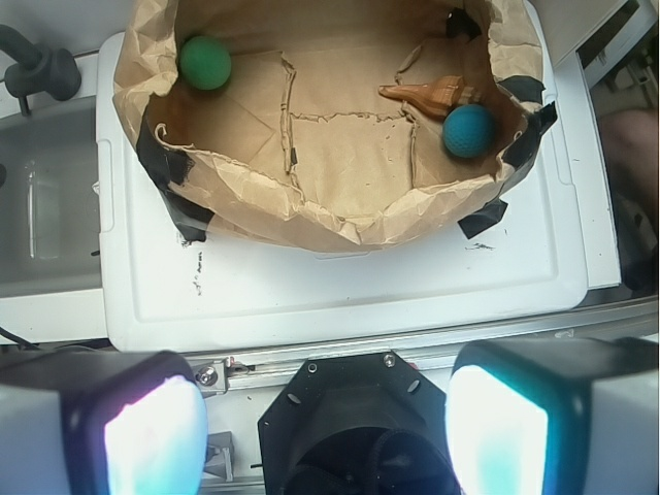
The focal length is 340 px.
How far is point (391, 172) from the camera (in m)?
0.282
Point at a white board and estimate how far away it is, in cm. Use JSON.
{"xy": [310, 290], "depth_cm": 27.8}
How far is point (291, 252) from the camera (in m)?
0.280
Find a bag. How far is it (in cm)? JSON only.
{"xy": [340, 221], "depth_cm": 15.4}
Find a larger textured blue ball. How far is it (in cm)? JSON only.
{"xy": [469, 130], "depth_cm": 25.3}
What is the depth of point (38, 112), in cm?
30.9
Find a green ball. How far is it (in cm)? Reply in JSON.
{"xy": [204, 62], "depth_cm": 26.1}
